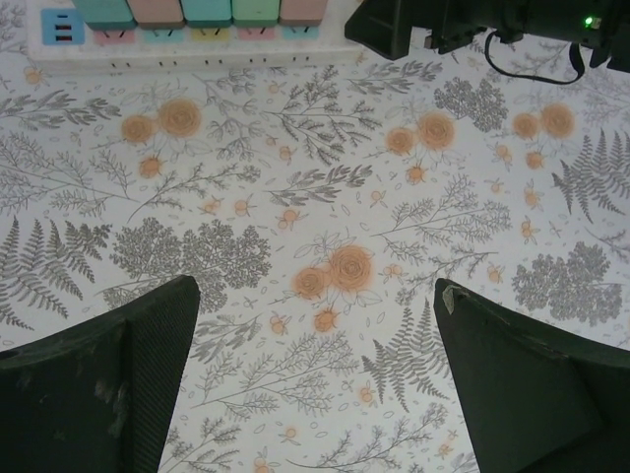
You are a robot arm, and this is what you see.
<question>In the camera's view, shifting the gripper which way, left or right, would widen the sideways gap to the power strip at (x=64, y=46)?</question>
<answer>Right.</answer>
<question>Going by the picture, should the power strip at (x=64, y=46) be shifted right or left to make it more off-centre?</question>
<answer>Left.</answer>
